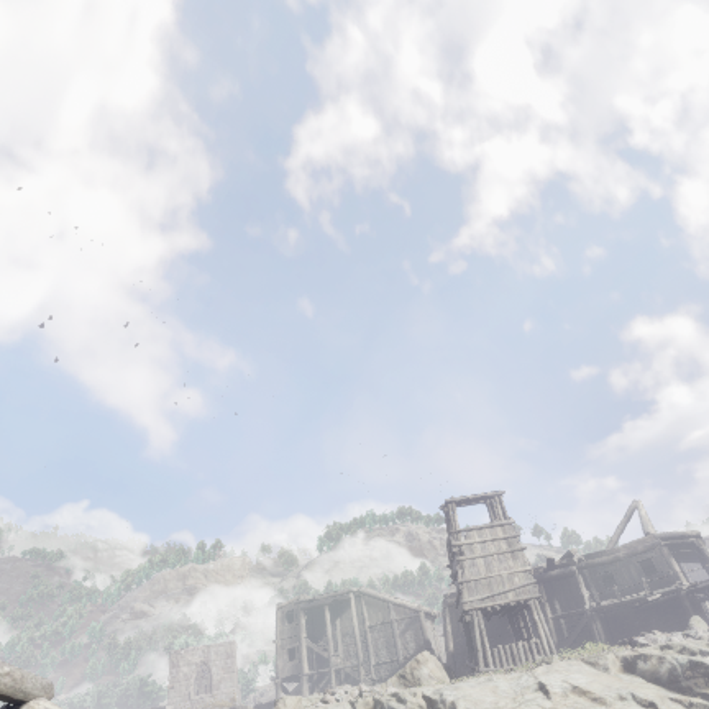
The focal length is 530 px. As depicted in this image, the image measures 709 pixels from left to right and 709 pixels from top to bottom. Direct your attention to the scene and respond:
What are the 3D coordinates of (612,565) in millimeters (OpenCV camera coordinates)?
(15605, 13019, 29077)

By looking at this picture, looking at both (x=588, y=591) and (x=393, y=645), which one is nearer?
(x=588, y=591)

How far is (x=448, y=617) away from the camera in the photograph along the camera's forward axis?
109ft

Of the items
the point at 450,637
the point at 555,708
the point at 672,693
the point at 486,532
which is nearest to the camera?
the point at 555,708

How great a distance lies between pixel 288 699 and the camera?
1792 centimetres

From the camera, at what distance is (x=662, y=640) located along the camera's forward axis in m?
19.1

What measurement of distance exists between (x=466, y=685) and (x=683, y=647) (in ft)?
26.0

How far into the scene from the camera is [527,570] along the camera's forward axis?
24.1 meters

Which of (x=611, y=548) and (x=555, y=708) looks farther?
(x=611, y=548)

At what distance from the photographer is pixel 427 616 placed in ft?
139

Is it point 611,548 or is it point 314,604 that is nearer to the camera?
point 611,548

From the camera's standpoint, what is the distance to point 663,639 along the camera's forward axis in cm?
1917

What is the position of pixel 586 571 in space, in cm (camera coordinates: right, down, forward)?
(1425, 1362, 2966)

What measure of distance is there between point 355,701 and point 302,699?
146 inches

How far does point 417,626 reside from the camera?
40.6 m

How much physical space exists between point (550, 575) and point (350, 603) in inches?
743

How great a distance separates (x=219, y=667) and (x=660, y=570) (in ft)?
138

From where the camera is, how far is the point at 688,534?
90.3 feet

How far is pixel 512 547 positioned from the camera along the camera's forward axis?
25.0 meters

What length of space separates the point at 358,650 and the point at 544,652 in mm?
21453

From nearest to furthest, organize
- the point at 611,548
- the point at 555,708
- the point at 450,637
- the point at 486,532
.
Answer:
1. the point at 555,708
2. the point at 486,532
3. the point at 611,548
4. the point at 450,637

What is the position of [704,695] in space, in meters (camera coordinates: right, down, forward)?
(11.53, 11.36, 15.25)

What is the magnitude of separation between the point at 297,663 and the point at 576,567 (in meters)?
24.0
